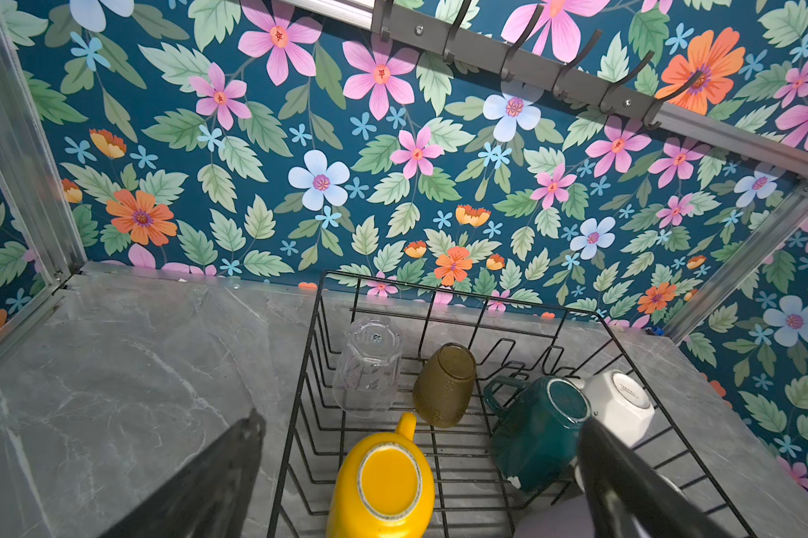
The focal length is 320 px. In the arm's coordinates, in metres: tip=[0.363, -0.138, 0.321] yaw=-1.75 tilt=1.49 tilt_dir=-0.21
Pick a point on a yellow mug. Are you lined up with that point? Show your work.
Yellow mug: pixel (382, 505)
Where the gripper would land if lowered vertically: below the image
Offset right in the image ≈ 0.027 m
Offset up in the image ≈ 0.060 m
Image right, in the arm's axes = (cos(yaw), sin(yaw)) = (cos(-1.75), sin(-1.75)) = (-0.178, -0.984)
Image up, in the arm's axes = (-sin(yaw), cos(yaw)) = (0.984, -0.178)
Move = offset right × image right + offset up × image up = 0.027 × (-0.178, -0.984) + 0.060 × (0.984, -0.178) = (0.054, -0.037) m
Goal = tip + move = (0.363, -0.138) + (0.054, -0.037) = (0.417, -0.175) m
Length of the move = √(0.054² + (-0.037)²) = 0.065 m
Lined up (within 0.02 m)? 0.065 ≥ 0.02, so no
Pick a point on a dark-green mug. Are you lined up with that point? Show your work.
Dark-green mug: pixel (535, 435)
Where the gripper would land if lowered vertically: below the image
Offset right in the image ≈ 0.185 m
Offset up in the image ≈ 0.138 m
Image right, in the arm's axes = (cos(yaw), sin(yaw)) = (cos(-1.75), sin(-1.75)) = (-0.178, -0.984)
Image up, in the arm's axes = (-sin(yaw), cos(yaw)) = (0.984, -0.178)
Move = offset right × image right + offset up × image up = 0.185 × (-0.178, -0.984) + 0.138 × (0.984, -0.178) = (0.103, -0.207) m
Goal = tip + move = (0.363, -0.138) + (0.103, -0.207) = (0.466, -0.345) m
Length of the move = √(0.103² + (-0.207)²) = 0.231 m
Lined up (within 0.02 m)? 0.231 ≥ 0.02, so no
